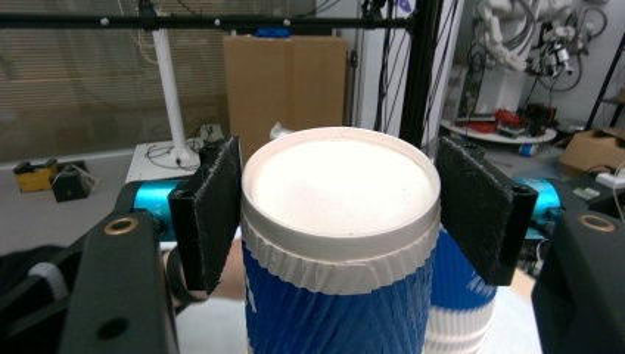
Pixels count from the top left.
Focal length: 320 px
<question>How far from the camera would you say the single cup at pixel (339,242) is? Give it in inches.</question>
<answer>3.0 in</answer>
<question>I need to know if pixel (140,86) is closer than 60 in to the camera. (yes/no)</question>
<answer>no</answer>
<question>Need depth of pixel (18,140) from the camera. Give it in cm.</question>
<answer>204.2 cm</answer>
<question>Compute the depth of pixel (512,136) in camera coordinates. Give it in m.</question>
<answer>2.673 m</answer>
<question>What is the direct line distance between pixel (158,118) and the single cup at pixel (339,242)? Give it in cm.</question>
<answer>258.9 cm</answer>
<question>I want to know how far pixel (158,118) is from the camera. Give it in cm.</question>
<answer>235.8 cm</answer>
